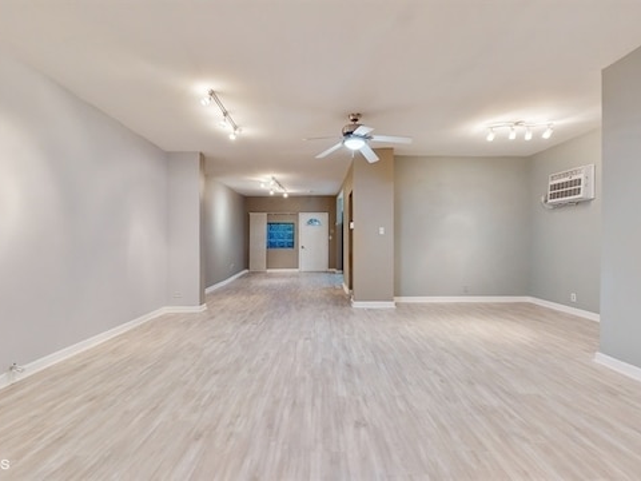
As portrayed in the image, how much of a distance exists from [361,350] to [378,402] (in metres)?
1.26

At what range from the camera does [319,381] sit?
9.87 feet

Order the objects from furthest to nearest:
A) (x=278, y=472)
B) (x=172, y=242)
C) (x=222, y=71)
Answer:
1. (x=172, y=242)
2. (x=222, y=71)
3. (x=278, y=472)

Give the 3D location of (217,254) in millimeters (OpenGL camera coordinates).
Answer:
(-2642, -359, -9066)

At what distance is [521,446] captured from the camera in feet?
6.66

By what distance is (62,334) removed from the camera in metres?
3.51

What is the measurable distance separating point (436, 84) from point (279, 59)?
5.21 feet

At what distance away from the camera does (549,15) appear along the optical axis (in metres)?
2.47

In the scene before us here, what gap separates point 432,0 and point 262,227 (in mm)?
10829

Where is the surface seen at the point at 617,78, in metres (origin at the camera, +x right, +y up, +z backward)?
(2.66, 1.45, -3.16)

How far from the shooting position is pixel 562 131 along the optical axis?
5.22m

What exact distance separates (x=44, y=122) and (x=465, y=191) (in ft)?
20.9

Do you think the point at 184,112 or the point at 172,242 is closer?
the point at 184,112

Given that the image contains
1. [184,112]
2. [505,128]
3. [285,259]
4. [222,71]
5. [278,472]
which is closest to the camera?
[278,472]

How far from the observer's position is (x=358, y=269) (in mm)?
6185

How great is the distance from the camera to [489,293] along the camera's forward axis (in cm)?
679

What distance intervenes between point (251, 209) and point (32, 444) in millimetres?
10823

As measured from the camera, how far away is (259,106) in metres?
4.05

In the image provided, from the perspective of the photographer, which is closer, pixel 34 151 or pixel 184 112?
pixel 34 151

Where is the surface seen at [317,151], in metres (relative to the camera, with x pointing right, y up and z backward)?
(-0.05, 1.54, -6.13)

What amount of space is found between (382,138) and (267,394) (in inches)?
114

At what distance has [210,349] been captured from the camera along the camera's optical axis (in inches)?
154
